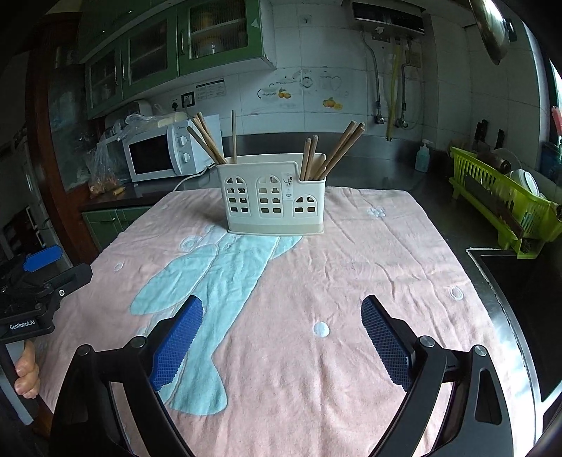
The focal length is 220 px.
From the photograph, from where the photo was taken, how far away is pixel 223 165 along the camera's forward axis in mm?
355

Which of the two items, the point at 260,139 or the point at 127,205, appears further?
the point at 260,139

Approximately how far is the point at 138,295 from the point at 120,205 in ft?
2.438

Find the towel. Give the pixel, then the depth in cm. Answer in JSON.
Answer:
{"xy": [369, 267], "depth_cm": 32.3}

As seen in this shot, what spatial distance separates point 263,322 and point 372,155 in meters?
1.060

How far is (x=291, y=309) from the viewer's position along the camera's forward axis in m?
0.275

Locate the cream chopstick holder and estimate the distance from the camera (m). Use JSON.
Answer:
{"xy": [272, 199], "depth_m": 0.380}

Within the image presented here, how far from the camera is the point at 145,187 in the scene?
0.842 m

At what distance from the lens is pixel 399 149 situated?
0.958 meters

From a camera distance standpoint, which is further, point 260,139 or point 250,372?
point 260,139

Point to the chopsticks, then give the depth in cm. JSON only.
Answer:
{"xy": [344, 147], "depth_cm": 29.4}

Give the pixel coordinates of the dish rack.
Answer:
(506, 204)

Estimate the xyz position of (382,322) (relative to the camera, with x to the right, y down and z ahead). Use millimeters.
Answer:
(47, 38, 87)

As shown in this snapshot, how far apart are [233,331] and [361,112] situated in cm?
111.8

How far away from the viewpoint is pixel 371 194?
1.846ft

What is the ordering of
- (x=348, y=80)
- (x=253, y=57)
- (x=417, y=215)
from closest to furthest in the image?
(x=417, y=215) < (x=253, y=57) < (x=348, y=80)

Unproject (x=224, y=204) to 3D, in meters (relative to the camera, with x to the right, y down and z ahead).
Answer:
(-0.107, -0.067, 0.407)

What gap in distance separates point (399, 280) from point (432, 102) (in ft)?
3.313

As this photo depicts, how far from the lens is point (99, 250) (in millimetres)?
998

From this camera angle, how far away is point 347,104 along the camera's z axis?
90.6cm

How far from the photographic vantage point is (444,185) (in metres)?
0.696
